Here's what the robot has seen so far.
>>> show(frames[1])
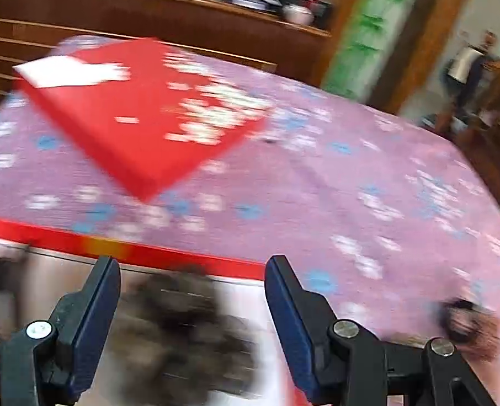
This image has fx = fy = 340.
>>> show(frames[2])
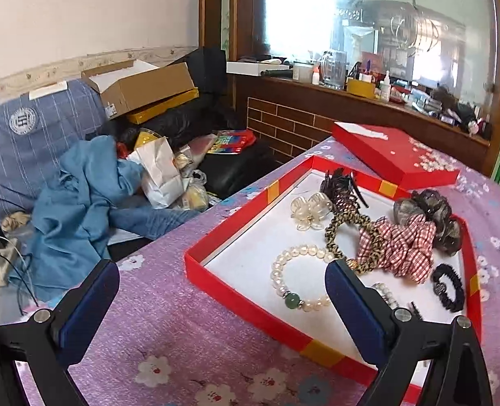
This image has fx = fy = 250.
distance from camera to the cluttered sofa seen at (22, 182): 672 millimetres
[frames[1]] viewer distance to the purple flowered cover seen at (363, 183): 458 millimetres
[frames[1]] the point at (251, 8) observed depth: 626 millimetres
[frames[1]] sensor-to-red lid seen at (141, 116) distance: 325 millimetres
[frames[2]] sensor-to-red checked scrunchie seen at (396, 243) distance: 205 millimetres
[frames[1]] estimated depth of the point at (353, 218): 394 millimetres
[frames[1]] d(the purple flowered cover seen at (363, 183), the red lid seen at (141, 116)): 305 millimetres
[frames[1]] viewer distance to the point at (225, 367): 170 millimetres
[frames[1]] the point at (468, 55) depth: 2182 millimetres
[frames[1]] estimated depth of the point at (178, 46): 656 millimetres
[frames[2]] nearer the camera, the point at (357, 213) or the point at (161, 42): the point at (357, 213)
